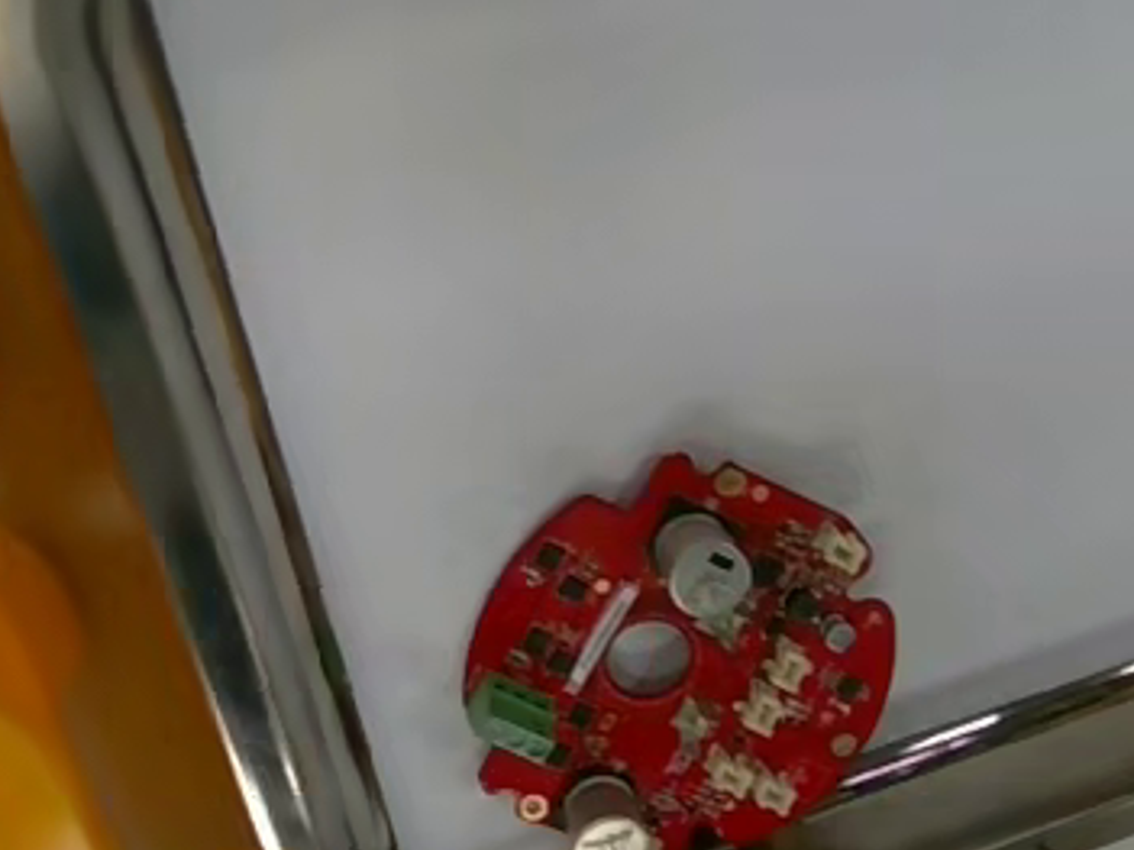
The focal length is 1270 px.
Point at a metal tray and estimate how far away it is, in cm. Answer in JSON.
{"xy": [153, 321], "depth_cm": 20.1}
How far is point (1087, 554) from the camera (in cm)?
29.3
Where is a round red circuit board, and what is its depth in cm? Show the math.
Location: (683, 706)
Opposite edges: (473, 732), (861, 598)
Size in pixels = sqrt((861 - 473)^2 + (732 - 598)^2) = 410 px
Physical size: about 8.6 cm
Depth = focal length * physical size / size in pixels = 1270 * 8.6 / 410 = 26.6 cm
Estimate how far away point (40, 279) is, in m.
0.224
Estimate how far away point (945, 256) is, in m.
0.259
